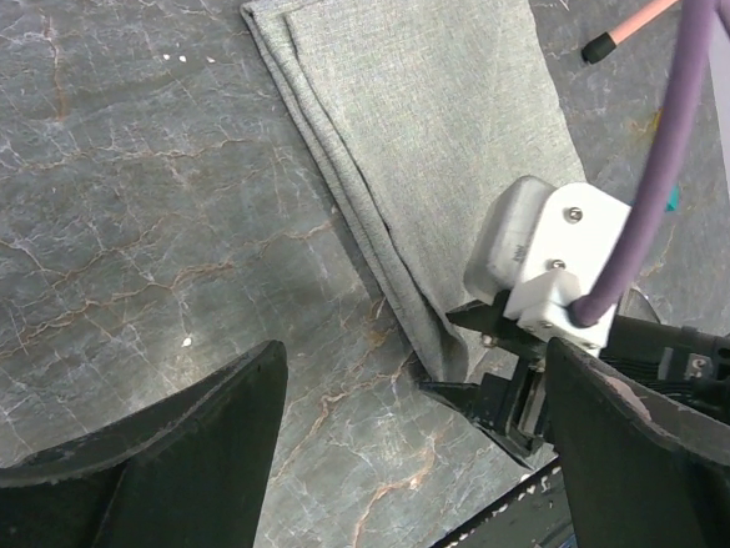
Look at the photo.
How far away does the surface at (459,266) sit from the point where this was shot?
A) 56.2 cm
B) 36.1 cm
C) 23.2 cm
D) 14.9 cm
B
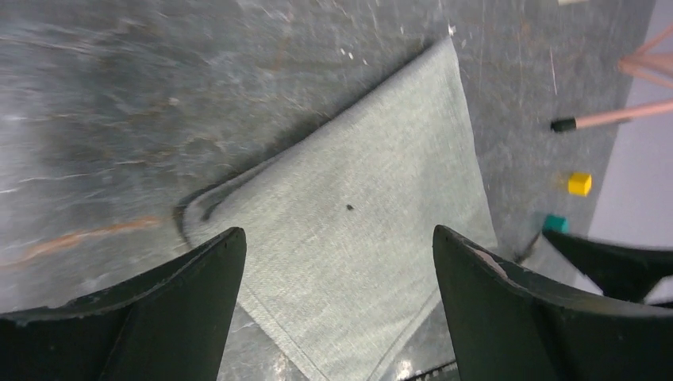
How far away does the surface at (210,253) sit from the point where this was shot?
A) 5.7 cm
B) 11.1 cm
B
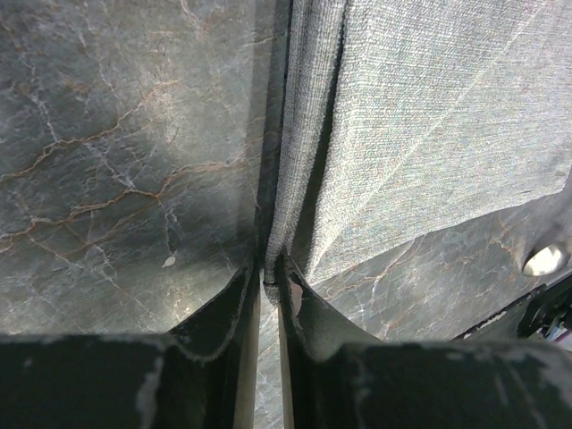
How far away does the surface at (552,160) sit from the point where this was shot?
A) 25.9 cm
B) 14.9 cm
A
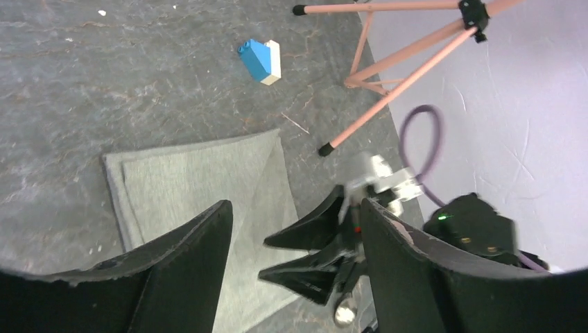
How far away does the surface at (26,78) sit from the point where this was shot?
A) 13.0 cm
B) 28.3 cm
B
